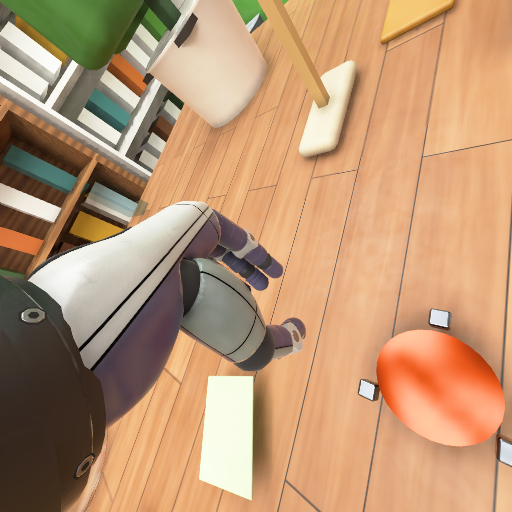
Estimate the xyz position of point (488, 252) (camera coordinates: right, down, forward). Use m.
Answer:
(0.305, -0.005, 0.302)

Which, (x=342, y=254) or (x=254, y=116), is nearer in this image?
(x=342, y=254)

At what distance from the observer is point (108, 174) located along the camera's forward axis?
179.9 cm

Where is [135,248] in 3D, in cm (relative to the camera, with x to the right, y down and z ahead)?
(-3.6, -0.2, 6.9)

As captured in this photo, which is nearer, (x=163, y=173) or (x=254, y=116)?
(x=254, y=116)

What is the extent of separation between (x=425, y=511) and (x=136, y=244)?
0.410 m

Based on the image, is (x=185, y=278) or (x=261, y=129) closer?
(x=185, y=278)

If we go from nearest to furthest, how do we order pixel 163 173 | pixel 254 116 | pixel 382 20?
pixel 382 20, pixel 254 116, pixel 163 173

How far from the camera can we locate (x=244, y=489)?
34.4cm

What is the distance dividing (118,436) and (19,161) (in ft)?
5.942

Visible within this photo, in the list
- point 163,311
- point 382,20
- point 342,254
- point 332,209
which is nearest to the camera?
point 163,311

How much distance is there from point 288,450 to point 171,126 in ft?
7.929

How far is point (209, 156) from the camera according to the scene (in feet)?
3.287

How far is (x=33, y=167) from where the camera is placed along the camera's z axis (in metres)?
1.550

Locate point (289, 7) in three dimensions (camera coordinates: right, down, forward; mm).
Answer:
(151, -1116, 1037)

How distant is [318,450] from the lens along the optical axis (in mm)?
343

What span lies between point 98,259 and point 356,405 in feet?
1.294

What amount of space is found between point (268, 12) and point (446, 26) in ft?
1.212

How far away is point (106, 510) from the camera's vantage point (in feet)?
1.952

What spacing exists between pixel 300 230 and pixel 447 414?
37.3 centimetres

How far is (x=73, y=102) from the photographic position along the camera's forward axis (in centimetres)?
186.4

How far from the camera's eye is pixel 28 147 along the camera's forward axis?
172.7 centimetres

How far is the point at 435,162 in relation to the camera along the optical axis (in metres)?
0.387
